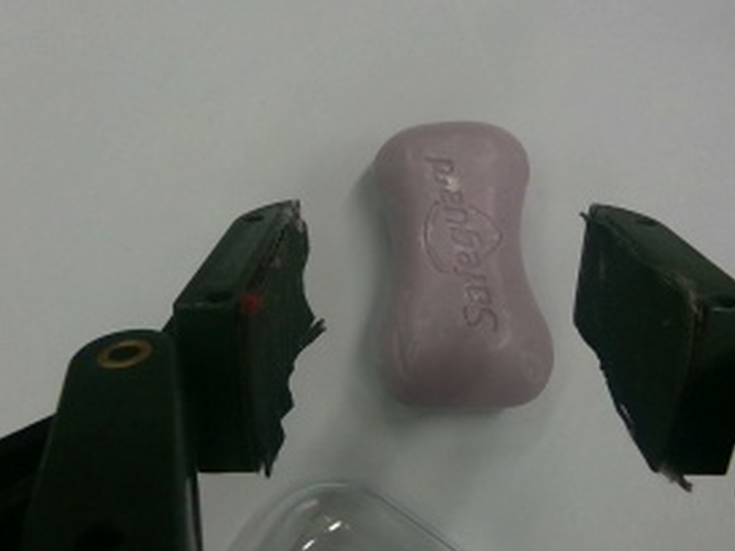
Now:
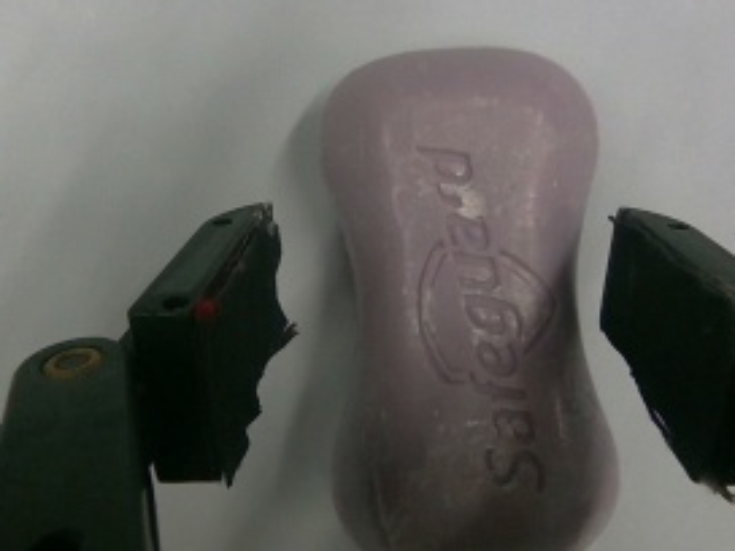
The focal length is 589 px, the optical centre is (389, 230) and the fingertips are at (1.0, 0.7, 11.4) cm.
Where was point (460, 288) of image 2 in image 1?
[447, 224]
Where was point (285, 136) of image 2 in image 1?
[352, 184]
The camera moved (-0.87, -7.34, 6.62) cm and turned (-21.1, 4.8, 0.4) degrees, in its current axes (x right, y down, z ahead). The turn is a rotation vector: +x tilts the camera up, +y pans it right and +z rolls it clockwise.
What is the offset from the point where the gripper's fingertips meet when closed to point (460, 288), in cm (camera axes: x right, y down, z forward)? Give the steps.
Match in image 1: (447, 224)
Lens distortion: small
Without the rotation = (447, 224) rotated by (21.1, -4.8, -0.4) degrees = (399, -4)
Disparity in y = -4 - 288 = -292 px
Pixels from centre = -4 - 230 = -234 px
Depth = (focal length × move down - pixels from centre × move ahead) / disparity = (589 × (-7.34) - (-234) × 6.62) / (-292) = (-4323.26 - (-1549.08)) / (-292) = -2774.18 / (-292) = 9.5 cm
Right of the camera = (x - centre x) × depth / focal length = (460 - 389) × 9.5 / 589 = 1.1 cm
Down from the camera = (y - centre y) × depth / focal length = (288 - 230) × 9.5 / 589 = 0.9 cm
Offset = (right, down, depth) - fingertips = (1.1, 0.9, 9.5) - (1.0, 0.7, 11.4) = (0.1, 0.2, -1.9) cm
If I closed now, would that point be between the fingertips? yes
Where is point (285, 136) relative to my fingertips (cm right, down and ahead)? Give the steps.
Match in image 1: (352, 184)
Lens distortion: small
Without the rotation = (352, 184) rotated by (21.1, -4.8, -0.4) degrees = (294, -53)
Disparity in y = -53 - 136 = -189 px
Pixels from centre = -53 - 230 = -283 px
Depth = (focal length × move down - pixels from centre × move ahead) / disparity = (589 × (-7.34) - (-283) × 6.62) / (-189) = (-4323.26 - (-1873.46)) / (-189) = -2449.8 / (-189) = 13.0 cm
Right of the camera = (x - centre x) × depth / focal length = (285 - 389) × 13.0 / 589 = -2.3 cm
Down from the camera = (y - centre y) × depth / focal length = (136 - 230) × 13.0 / 589 = -2.1 cm
Offset = (right, down, depth) - fingertips = (-2.3, -2.1, 13.0) - (1.0, 0.7, 11.4) = (-3.3, -2.8, 1.6) cm
If I closed now, would that point be between the fingertips? no
